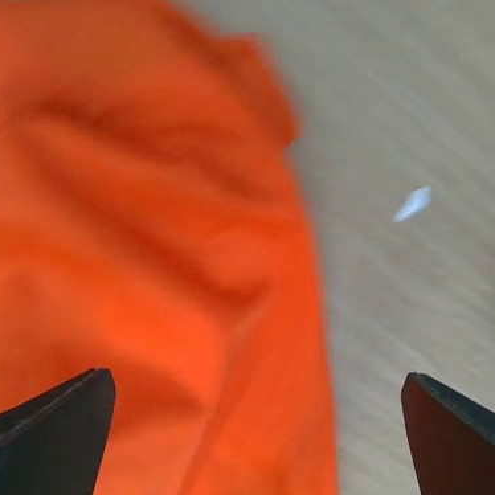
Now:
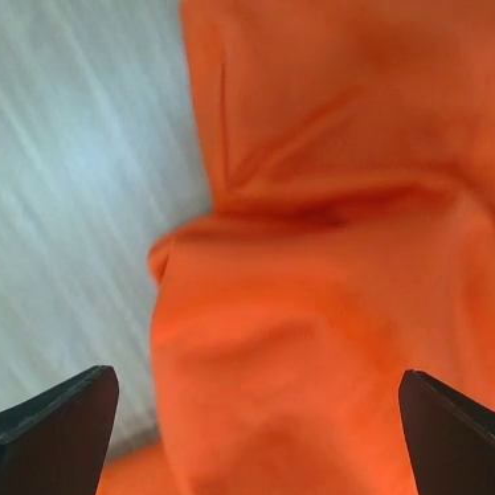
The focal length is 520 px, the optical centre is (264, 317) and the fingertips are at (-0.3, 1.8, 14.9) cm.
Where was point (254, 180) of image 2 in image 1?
out of view
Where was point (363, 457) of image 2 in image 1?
[141, 347]
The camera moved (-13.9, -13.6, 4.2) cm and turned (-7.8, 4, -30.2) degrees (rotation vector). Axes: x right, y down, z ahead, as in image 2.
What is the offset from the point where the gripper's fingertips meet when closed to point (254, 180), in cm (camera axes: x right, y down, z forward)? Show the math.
In image 1: out of view, so can't triangulate
Estimated depth ≈ 24.2 cm
Right of the camera = (x - centre x) · depth / focal length = (254 - 264) · 24.2 / 520 = -0.5 cm
Down from the camera = (y - centre y) · depth / focal length = (180 - 317) · 24.2 / 520 = -6.4 cm
Offset = (right, down, depth) - fingertips = (-0.5, -6.4, 24.2) - (-0.3, 1.8, 14.9) = (-0.2, -8.2, 9.3) cm
Would the fingertips close on that exact spot? no
